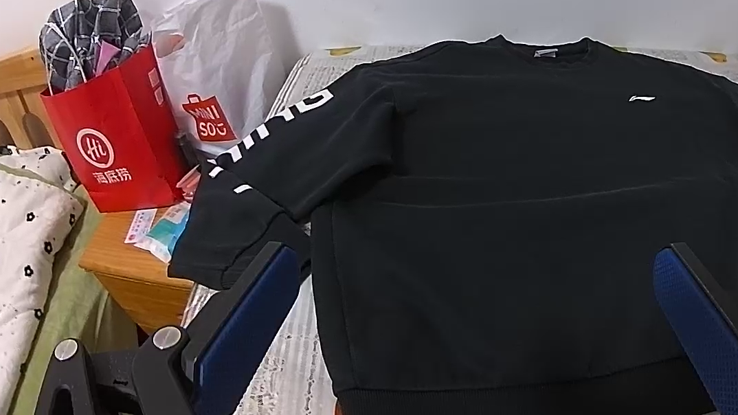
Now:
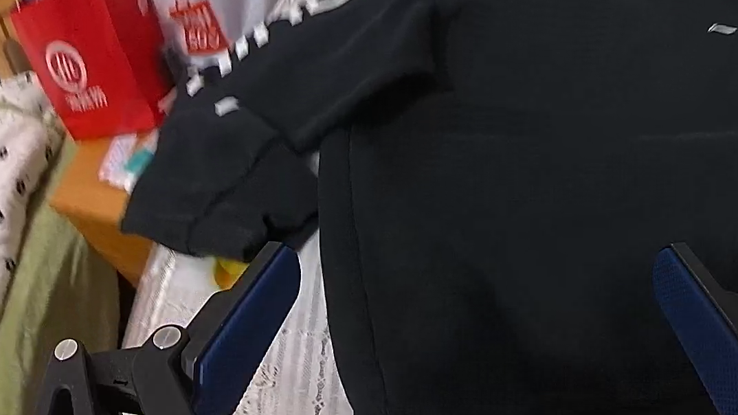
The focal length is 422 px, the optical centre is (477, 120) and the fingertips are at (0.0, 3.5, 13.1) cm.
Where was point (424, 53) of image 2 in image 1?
[385, 146]
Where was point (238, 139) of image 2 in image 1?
[253, 213]
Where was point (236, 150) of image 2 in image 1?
[252, 220]
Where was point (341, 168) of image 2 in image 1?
[326, 230]
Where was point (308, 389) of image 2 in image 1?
[304, 372]
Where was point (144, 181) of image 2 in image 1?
[183, 242]
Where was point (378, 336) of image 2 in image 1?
[349, 334]
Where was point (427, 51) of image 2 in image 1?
[388, 144]
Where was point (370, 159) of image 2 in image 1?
[348, 223]
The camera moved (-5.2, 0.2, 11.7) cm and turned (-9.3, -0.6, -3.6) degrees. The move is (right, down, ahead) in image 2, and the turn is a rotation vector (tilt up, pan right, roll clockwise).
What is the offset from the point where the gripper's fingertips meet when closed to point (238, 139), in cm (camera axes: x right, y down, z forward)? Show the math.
Same point in image 1: (253, 213)
Lens distortion: too large to triangulate
Depth ≈ 26.4 cm
Right of the camera ≈ -16.8 cm
Down from the camera ≈ 1.3 cm
From the fingertips = (right, down, depth) − fingertips = (-16.8, 1.3, 26.4) − (0.0, 3.5, 13.1) = (-16.8, -2.2, 13.3) cm
Between the fingers? no
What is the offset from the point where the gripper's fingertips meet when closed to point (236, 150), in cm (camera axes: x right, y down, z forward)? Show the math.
Same point in image 1: (252, 220)
Lens distortion: too large to triangulate
Depth ≈ 25.7 cm
Right of the camera ≈ -16.6 cm
Down from the camera ≈ 2.1 cm
From the fingertips = (right, down, depth) − fingertips = (-16.6, 2.1, 25.7) − (0.0, 3.5, 13.1) = (-16.6, -1.4, 12.6) cm
Between the fingers? no
